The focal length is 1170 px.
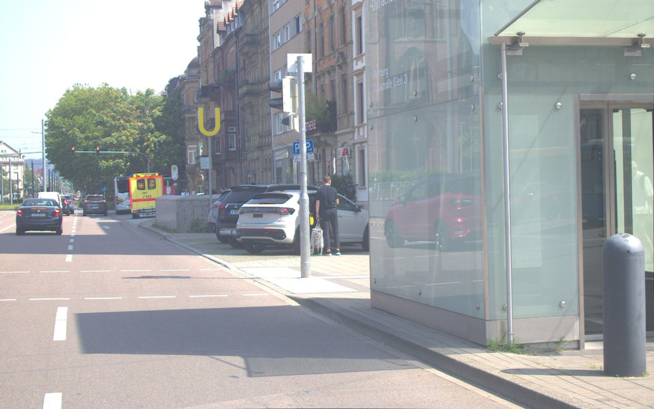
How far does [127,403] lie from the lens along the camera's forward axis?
26.7ft

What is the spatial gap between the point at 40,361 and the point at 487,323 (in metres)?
3.89

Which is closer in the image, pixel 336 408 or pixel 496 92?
pixel 336 408

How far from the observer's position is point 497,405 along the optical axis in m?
7.99

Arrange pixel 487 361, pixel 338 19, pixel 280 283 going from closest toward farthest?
pixel 487 361, pixel 280 283, pixel 338 19

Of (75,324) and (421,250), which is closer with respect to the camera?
(421,250)

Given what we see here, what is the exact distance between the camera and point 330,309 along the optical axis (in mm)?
13295

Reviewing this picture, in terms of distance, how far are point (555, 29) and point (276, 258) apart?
16.2 metres

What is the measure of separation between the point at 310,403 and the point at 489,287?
241 centimetres

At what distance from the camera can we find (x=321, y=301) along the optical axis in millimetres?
14257

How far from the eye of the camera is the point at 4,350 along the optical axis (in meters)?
10.8

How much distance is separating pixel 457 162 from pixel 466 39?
1.10m

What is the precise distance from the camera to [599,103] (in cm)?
990

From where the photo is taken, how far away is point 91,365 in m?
9.97

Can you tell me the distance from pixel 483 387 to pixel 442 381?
18.7 inches

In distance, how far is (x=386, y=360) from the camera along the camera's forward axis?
33.0 ft

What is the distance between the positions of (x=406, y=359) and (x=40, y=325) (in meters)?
4.50

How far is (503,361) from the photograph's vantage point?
30.4 feet

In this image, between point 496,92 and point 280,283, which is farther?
point 280,283

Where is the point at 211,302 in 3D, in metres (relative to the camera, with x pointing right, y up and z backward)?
(-1.48, -1.31, -15.19)

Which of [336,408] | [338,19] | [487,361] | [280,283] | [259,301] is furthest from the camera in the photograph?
[338,19]

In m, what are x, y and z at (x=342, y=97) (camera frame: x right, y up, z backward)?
(1.04, 5.93, -68.18)

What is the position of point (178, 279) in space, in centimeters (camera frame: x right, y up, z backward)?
(-239, -129, -1911)
